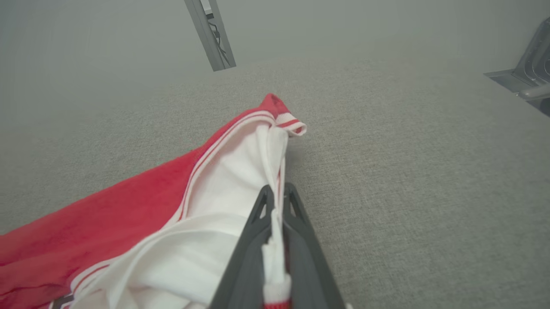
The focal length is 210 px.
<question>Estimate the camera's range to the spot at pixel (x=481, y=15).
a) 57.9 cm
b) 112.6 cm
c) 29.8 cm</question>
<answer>a</answer>
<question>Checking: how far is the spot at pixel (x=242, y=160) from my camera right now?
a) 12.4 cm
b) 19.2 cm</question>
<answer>a</answer>
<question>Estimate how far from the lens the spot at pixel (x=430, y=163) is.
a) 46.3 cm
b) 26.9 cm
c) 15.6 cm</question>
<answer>c</answer>
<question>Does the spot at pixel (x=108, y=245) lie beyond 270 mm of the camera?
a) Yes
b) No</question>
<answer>b</answer>
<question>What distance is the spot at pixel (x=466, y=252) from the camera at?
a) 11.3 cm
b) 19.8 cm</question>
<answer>a</answer>
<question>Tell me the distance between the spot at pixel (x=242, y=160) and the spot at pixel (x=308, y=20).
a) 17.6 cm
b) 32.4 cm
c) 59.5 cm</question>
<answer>c</answer>
